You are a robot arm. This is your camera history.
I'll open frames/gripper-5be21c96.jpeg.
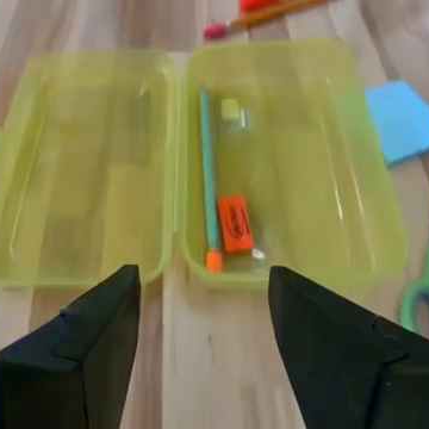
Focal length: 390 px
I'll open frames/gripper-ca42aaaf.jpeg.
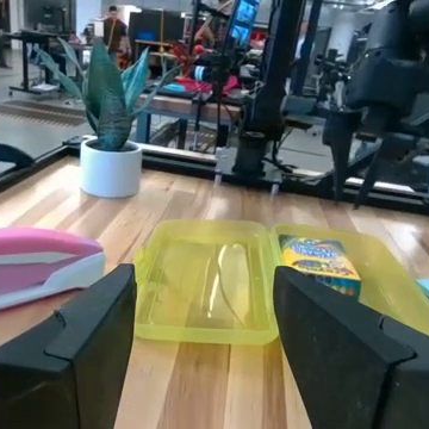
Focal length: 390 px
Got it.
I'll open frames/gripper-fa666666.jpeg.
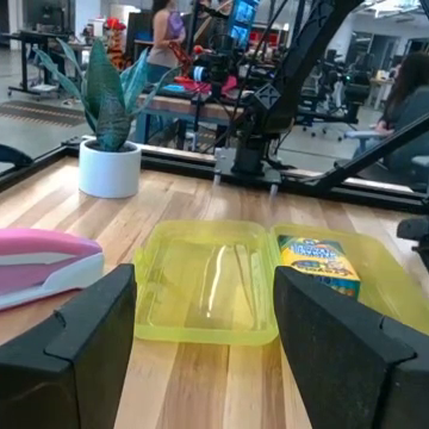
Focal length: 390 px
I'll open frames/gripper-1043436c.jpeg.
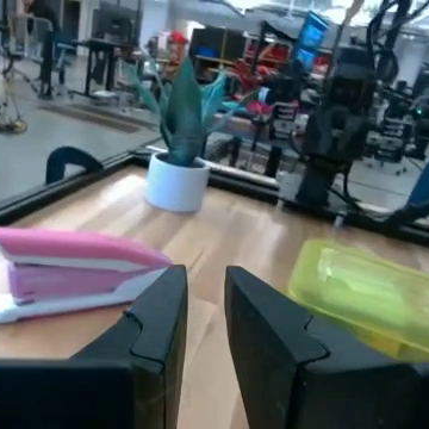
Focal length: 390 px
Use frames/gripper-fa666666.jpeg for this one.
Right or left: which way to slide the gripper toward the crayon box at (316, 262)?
right
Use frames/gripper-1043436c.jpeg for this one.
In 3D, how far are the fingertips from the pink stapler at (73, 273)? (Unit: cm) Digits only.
24.6
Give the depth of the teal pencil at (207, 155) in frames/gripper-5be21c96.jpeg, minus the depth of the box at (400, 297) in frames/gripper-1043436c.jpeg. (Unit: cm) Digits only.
-7.4
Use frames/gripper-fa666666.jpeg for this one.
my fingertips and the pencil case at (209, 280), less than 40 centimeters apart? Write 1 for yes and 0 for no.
1
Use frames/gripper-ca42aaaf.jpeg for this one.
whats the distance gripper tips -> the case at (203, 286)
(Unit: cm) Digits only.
30.6
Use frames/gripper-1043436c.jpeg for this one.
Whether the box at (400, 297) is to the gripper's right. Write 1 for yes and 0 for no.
1
